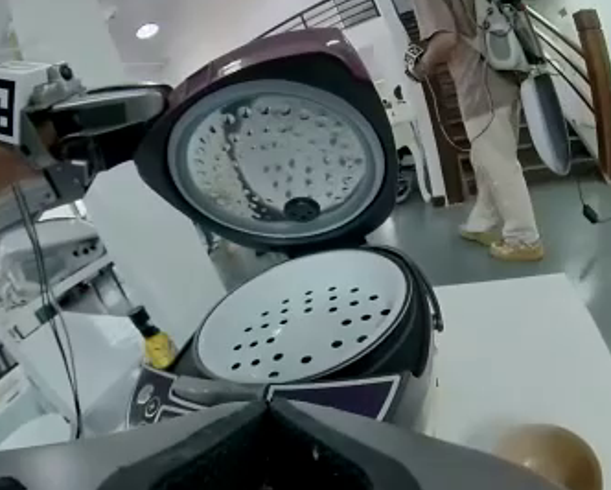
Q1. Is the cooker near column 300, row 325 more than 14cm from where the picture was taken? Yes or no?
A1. yes

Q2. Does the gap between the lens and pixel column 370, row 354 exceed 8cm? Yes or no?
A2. yes

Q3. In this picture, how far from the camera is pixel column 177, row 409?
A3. 15.7cm

